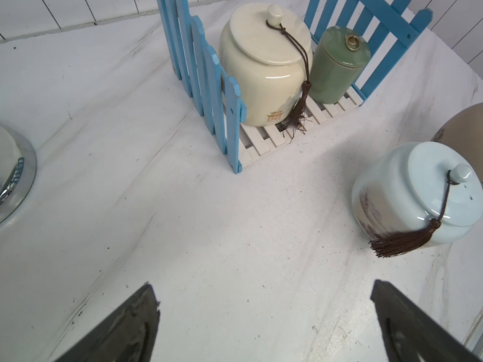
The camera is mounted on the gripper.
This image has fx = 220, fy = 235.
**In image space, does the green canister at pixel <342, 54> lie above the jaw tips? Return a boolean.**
True

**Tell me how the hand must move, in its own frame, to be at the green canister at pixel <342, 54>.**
Right 115 millimetres, up 81 millimetres and forward 275 millimetres

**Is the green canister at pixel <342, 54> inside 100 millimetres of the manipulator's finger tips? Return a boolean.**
False

